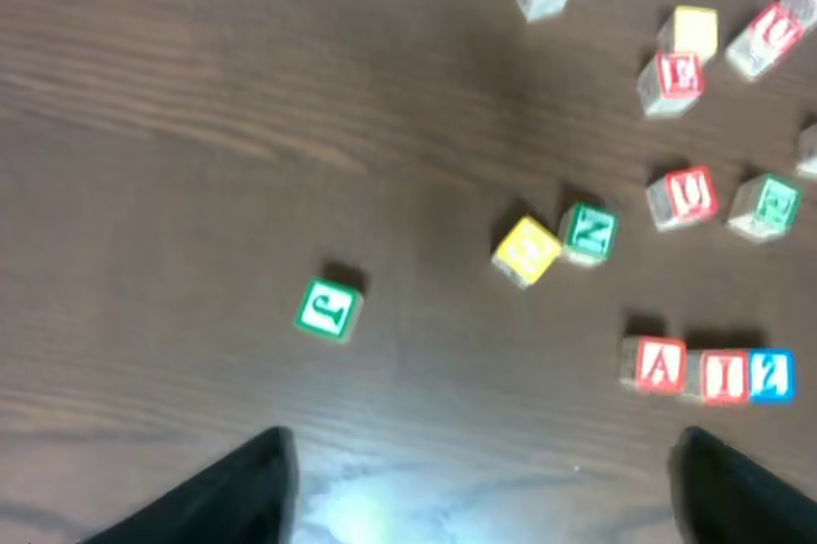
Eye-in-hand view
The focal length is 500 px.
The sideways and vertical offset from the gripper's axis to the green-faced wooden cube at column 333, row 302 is 8.5 cm left and 6.9 cm down.
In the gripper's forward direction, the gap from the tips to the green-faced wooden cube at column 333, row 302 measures 18.6 cm.
